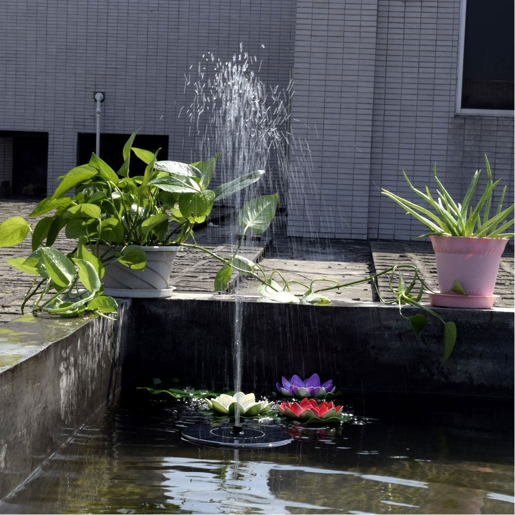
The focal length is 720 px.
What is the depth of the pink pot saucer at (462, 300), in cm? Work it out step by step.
Edges: (428, 298), (494, 302)
Physical size ≈ 27.1 cm
Apparent size = √((494 - 428)² + (302 - 298)²) = 66 px
Distance from the camera = focal length · physical size / apparent size = 720 · 27.1 / 66 = 295.6 cm
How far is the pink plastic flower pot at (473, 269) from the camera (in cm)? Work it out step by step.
Edges: (430, 242), (507, 242)
Physical size ≈ 30.8 cm
Apparent size = 507 - 430 = 77 px
Distance from the camera = focal length · physical size / apparent size = 720 · 30.8 / 77 = 288.0 cm
